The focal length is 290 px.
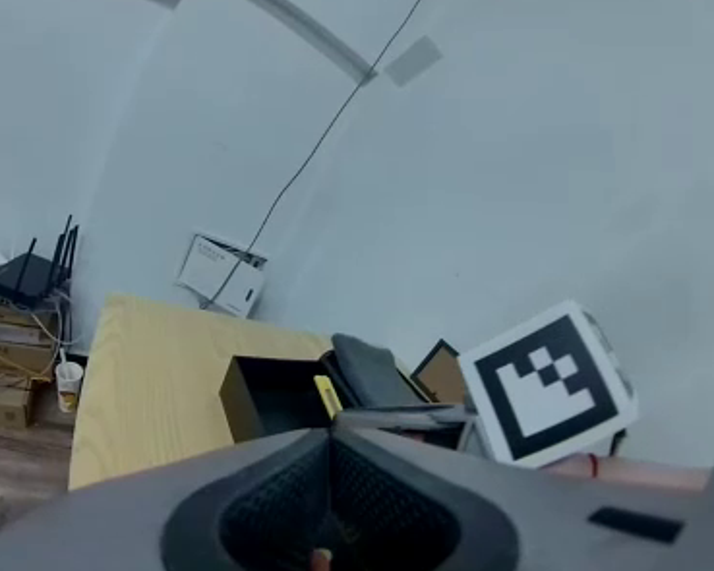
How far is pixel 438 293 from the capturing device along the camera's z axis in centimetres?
66.4

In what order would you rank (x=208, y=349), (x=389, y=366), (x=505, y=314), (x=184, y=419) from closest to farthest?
(x=184, y=419) → (x=208, y=349) → (x=389, y=366) → (x=505, y=314)

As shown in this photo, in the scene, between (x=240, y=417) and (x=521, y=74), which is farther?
(x=521, y=74)

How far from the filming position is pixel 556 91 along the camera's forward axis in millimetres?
556

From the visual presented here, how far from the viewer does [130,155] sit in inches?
26.32

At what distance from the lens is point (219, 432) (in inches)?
9.98

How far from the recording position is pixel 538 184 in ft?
1.83

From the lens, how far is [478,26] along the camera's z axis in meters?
0.74

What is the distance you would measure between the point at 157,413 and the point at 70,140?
0.95m

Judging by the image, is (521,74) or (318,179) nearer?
(521,74)

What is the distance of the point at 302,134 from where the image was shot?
91.1 cm

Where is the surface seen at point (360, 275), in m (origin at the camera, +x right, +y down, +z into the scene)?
(0.012, -0.028, 0.833)

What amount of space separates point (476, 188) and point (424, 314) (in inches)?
12.68

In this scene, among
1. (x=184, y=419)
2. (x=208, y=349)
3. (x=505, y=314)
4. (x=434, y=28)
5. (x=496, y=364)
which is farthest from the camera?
(x=434, y=28)

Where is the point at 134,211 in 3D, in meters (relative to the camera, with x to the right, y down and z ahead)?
(-0.691, -0.232, 0.745)

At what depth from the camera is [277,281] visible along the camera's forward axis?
3.422 ft

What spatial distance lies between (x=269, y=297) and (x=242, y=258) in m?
0.18

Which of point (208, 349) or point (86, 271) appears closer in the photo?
point (208, 349)

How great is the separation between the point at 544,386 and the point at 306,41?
1078mm

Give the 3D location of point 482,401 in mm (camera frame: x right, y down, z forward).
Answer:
(62, 56, 134)

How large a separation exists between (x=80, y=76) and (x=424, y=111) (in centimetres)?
106.6

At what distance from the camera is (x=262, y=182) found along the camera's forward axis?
3.018ft

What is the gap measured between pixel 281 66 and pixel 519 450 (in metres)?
1.05
